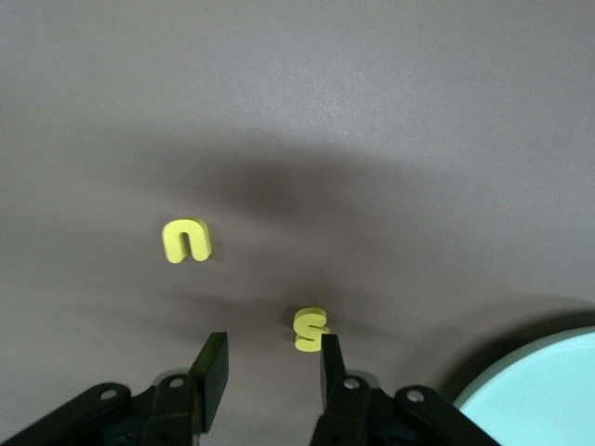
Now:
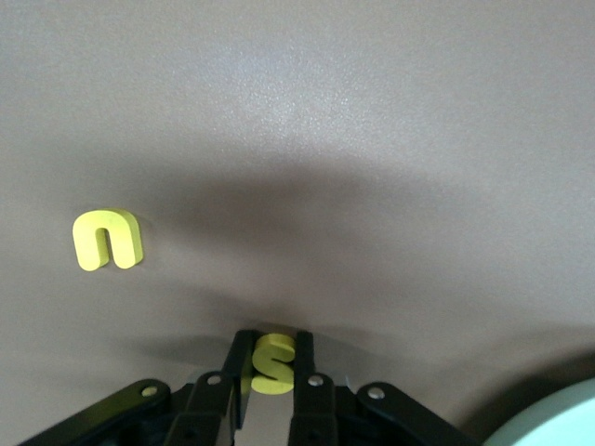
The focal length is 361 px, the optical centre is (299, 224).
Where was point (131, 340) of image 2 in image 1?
[204, 312]
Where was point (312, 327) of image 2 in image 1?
[338, 300]
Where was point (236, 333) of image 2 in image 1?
[281, 305]
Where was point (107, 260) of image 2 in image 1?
[186, 255]
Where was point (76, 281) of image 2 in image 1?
[163, 270]
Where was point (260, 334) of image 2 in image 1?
[299, 307]
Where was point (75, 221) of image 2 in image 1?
[164, 227]
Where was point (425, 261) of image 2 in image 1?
[422, 250]
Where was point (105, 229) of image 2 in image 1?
[186, 233]
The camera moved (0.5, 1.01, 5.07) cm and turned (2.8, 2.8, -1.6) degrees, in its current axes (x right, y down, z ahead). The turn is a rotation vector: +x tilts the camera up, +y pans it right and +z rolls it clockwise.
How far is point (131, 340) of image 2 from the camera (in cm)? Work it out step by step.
Same point in image 1: (204, 312)
Lens distortion: small
Corrected for the turn = (204, 312) rotated by (-2.8, -2.8, 1.6) degrees = (181, 329)
Parallax in x = 181 − 131 = 50 px
Pixels from centre = 181 − 299 = -118 px
Depth = (focal length × move right − pixels from centre × move ahead) / parallax = (361 × 0.5 − (-118) × 5.07) / 50 = (180.5 − (-598.26)) / 50 = 778.76 / 50 = 15.6 cm
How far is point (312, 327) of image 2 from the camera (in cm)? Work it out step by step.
Same point in image 1: (338, 300)
Lens distortion: small
Corrected for the turn = (338, 300) rotated by (-2.8, -2.8, 1.6) degrees = (318, 319)
Parallax in y = 319 − 327 = -8 px, too small to triangulate
Depth by eye ≈ 15.5 cm
